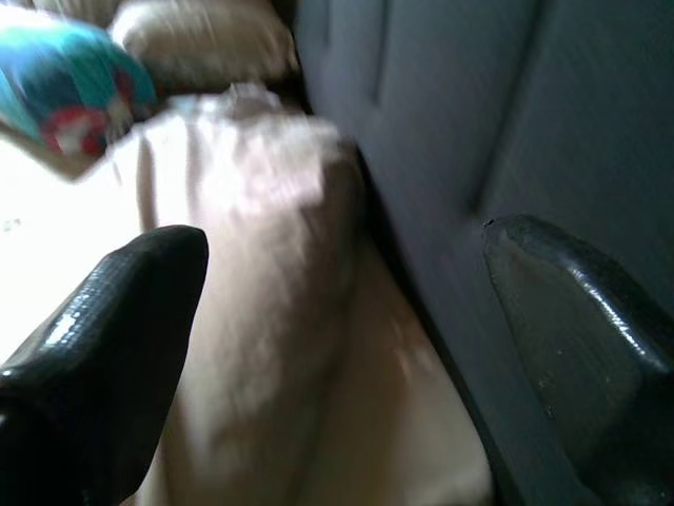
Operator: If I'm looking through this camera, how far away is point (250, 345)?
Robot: around 33.0 cm
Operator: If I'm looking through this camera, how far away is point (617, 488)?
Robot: around 6.3 cm
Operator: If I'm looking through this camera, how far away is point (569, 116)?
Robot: around 25.7 cm
